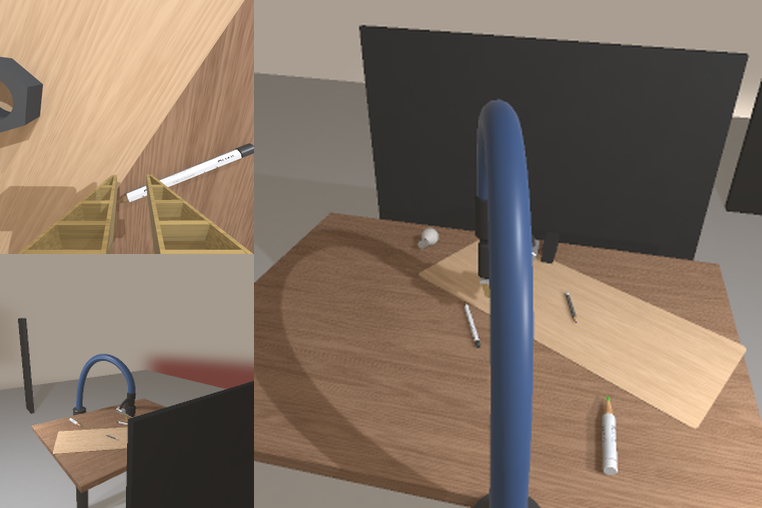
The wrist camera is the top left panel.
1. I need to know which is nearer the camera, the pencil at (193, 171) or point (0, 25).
point (0, 25)
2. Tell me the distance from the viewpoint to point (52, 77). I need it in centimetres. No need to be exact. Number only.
11
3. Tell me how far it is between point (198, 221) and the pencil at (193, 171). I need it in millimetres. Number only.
74
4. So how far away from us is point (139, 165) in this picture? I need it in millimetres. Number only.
134
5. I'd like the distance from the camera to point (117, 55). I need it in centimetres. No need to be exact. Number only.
10
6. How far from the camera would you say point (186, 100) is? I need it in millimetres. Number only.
119
